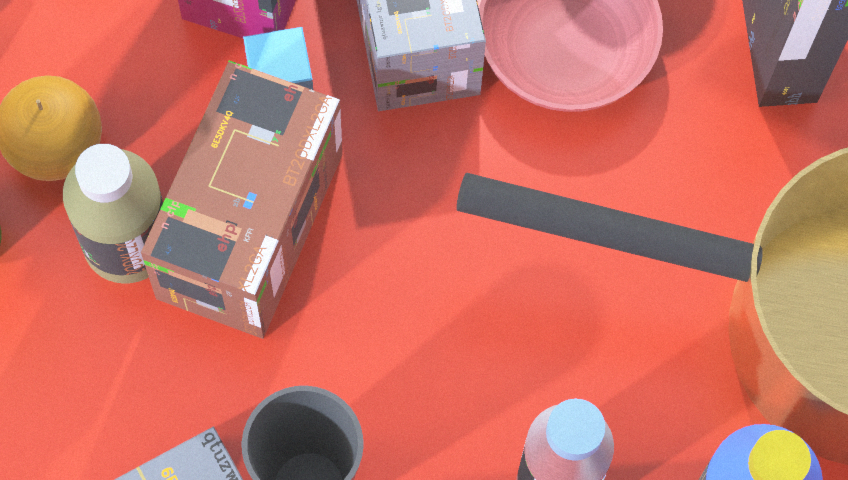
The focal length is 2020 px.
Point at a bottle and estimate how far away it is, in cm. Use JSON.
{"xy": [112, 210], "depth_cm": 113.1}
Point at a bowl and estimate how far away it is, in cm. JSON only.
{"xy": [571, 48], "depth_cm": 127.2}
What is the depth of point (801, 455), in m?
1.036
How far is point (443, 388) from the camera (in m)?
1.197
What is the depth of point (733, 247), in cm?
112.8
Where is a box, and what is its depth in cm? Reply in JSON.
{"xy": [244, 199], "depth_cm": 114.7}
